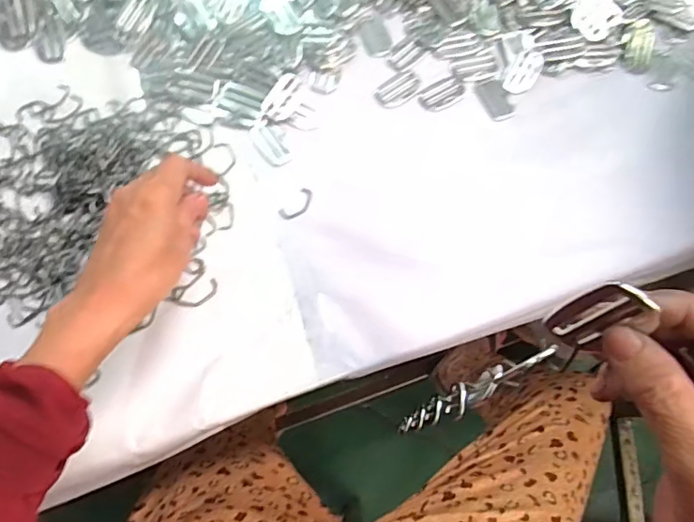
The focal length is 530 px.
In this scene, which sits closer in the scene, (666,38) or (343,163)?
(343,163)

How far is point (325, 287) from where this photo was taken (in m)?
0.43

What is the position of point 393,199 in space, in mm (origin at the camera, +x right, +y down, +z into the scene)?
(41, -54, 461)

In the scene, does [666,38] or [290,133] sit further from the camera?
[666,38]

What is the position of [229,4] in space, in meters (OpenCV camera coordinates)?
(-0.115, -0.251, 0.513)

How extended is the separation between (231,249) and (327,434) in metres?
0.77

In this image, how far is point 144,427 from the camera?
38.7cm

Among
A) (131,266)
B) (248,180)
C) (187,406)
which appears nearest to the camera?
(131,266)

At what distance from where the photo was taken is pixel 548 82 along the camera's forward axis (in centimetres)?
51.5

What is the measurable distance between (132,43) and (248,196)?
19.6 cm

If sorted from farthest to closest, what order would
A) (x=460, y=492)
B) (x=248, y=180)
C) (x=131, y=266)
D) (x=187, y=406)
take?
(x=460, y=492)
(x=248, y=180)
(x=187, y=406)
(x=131, y=266)

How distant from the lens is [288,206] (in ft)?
1.49

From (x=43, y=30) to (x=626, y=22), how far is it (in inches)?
22.60

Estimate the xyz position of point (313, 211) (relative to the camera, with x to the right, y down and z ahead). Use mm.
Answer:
(-29, -42, 453)

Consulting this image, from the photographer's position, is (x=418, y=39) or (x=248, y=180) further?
(x=418, y=39)

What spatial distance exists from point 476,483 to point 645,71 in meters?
0.44

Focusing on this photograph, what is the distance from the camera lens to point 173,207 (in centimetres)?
34.8

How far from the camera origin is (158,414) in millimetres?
391

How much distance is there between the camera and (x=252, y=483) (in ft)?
1.64

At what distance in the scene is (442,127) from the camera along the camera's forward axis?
1.618ft

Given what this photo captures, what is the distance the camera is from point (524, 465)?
0.52 m

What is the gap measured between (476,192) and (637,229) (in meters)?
0.14

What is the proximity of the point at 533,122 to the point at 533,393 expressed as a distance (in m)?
0.30
